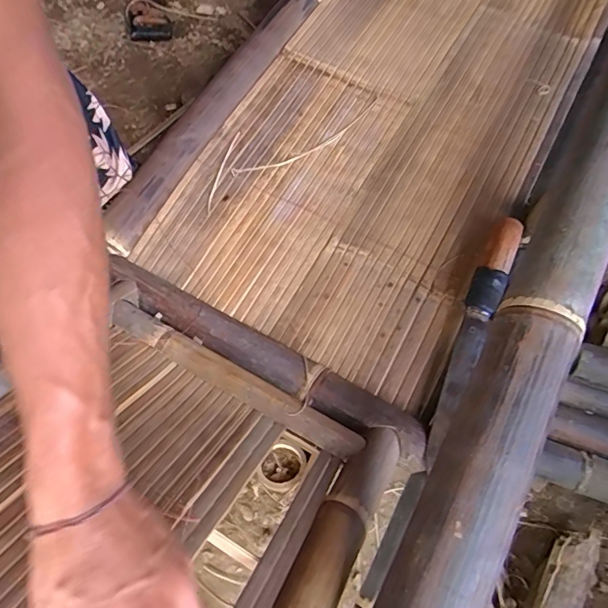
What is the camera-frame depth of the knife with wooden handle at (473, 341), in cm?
55.6
